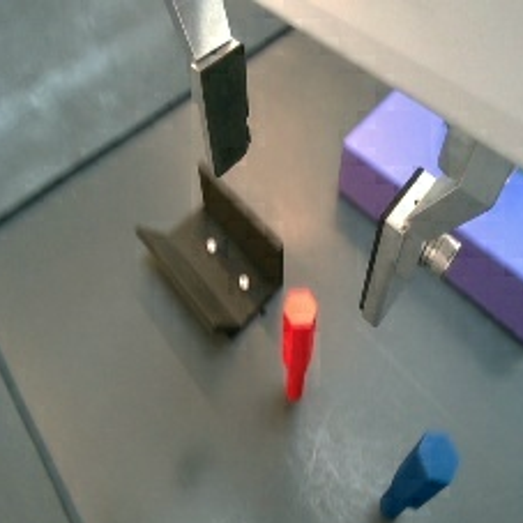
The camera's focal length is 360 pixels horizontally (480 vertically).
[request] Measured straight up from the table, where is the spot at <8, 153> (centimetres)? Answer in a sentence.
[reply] Measured up from the table, the spot at <8, 153> is at 3.3 cm.
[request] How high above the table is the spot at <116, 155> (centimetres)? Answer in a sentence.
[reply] Relative to the table, the height of the spot at <116, 155> is 0.0 cm.
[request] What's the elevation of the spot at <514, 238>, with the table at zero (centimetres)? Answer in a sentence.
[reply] The spot at <514, 238> is 5.5 cm above the table.
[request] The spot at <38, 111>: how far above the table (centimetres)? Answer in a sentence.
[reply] The spot at <38, 111> is 4.7 cm above the table.
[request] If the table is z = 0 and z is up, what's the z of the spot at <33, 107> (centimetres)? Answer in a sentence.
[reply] Measured up from the table, the spot at <33, 107> is at 5.1 cm.
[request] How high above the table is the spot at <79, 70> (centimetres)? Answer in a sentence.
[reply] Measured up from the table, the spot at <79, 70> is at 5.7 cm.
